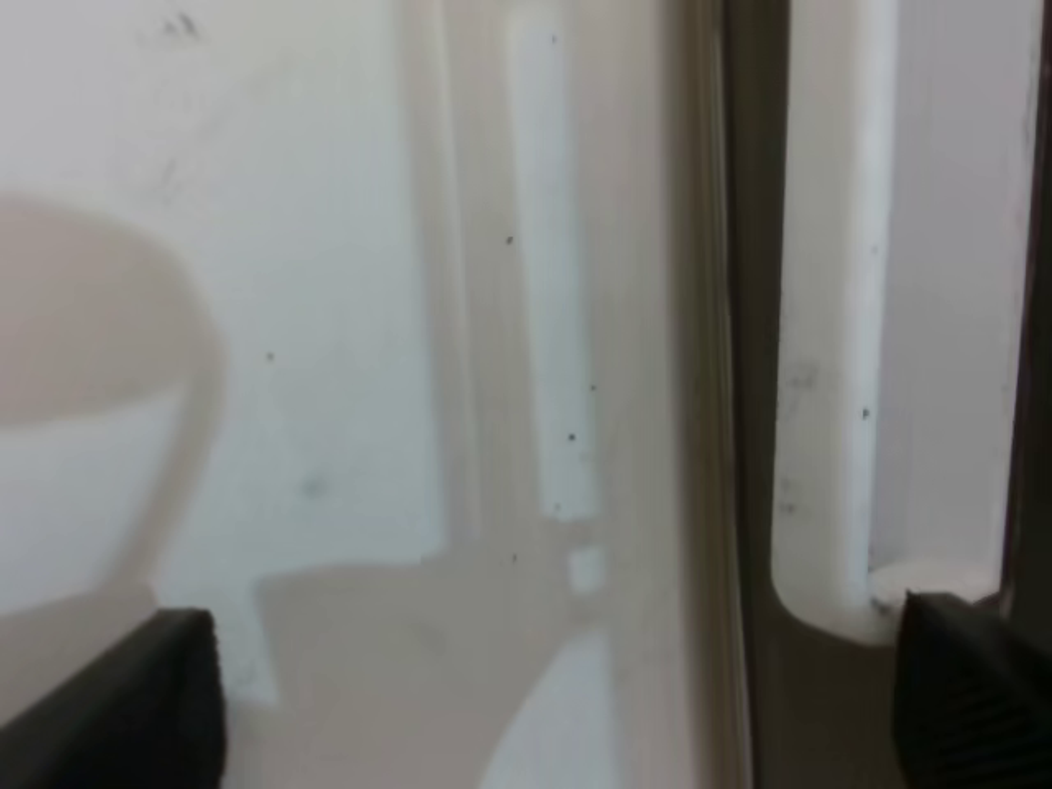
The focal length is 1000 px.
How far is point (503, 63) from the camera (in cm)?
15.7
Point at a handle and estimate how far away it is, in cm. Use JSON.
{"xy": [830, 329], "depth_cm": 11.7}
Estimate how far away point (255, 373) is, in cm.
14.0
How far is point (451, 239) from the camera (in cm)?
15.5
